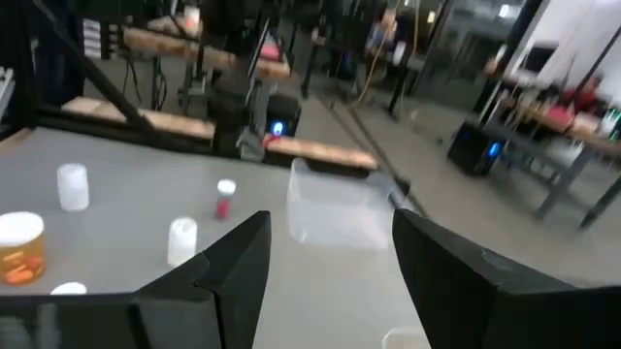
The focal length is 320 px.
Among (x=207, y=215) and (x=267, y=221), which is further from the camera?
(x=207, y=215)

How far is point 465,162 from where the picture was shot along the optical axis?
3.358m

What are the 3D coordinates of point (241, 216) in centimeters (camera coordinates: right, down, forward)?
(-11.1, 7.4, 51.8)

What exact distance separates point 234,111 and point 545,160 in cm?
325.0

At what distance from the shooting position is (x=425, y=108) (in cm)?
502.8

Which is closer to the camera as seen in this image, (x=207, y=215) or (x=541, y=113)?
(x=207, y=215)

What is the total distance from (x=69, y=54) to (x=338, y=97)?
4241mm

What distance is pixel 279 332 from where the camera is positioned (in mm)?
360

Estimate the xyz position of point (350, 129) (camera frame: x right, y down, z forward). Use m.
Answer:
(0.478, -0.480, 3.558)

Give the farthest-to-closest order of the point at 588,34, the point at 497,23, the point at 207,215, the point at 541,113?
1. the point at 497,23
2. the point at 588,34
3. the point at 541,113
4. the point at 207,215

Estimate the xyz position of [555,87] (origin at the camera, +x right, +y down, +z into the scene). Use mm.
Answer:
(2486, -846, 3125)

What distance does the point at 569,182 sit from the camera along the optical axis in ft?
8.701

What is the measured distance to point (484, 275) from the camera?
0.202 feet

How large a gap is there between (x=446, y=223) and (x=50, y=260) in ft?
7.948

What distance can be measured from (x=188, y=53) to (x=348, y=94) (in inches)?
137.86

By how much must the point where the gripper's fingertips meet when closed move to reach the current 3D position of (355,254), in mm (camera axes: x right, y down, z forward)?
(66, 116, 402)

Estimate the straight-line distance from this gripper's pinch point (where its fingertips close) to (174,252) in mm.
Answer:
341

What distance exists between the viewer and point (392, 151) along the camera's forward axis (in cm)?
337.2

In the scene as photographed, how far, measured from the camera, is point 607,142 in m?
2.441

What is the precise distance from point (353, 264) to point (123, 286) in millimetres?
312

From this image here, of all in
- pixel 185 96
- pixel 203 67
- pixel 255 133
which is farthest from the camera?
pixel 185 96

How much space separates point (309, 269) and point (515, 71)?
13.087 ft

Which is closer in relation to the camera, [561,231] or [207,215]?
[207,215]

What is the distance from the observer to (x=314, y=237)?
50.5 cm

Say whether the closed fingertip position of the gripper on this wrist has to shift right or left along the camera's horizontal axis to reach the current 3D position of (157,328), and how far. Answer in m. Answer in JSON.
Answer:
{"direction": "left", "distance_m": 0.030}

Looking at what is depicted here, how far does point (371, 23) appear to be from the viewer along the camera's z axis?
3794 millimetres

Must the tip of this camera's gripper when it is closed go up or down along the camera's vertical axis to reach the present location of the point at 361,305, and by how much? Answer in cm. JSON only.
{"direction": "down", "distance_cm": 16.2}
